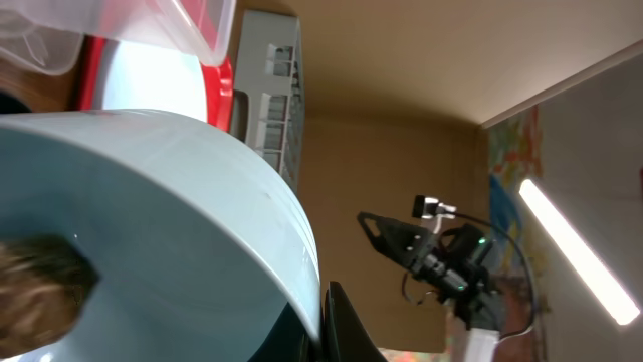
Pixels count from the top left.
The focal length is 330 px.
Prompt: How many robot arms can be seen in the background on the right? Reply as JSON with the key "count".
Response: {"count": 1}

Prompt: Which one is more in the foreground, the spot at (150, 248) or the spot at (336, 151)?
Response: spot at (150, 248)

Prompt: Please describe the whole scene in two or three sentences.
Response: A pale, smooth curved rim fills much of the left side, with a dark brown, blurry object inside it and black gripper tips near the bottom. Behind it are clear containers, a red-edged white item and a grey slotted basket on a brown surface. A black robot arm with a cable and a bright strip light appear on the right.

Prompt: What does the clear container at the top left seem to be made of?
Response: It seems to be made of see-through plastic.

